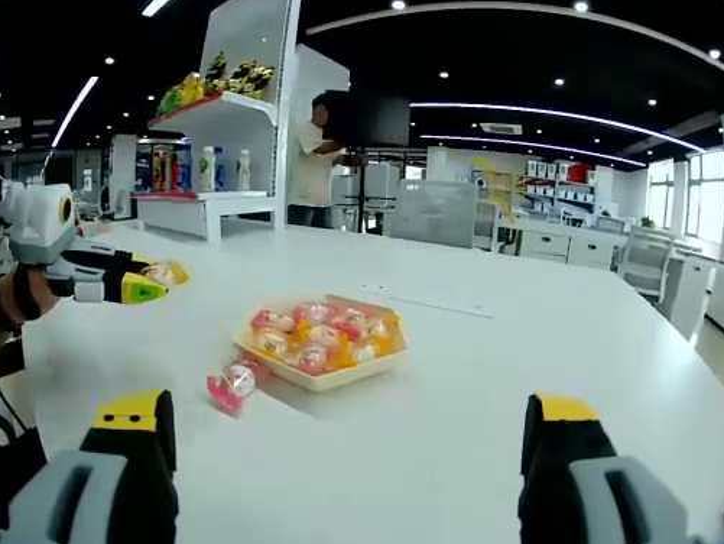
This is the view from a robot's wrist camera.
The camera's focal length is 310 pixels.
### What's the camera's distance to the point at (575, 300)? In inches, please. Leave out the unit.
22.6

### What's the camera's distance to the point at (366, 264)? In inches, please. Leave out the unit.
31.4

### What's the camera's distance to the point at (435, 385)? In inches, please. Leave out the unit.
12.5

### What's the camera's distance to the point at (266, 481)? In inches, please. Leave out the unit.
7.1

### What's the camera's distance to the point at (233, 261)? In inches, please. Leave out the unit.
29.6

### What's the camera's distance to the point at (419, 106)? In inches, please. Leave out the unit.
193.4

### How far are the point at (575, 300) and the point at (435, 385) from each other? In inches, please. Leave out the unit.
19.1

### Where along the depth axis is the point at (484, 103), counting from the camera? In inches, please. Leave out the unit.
169.7

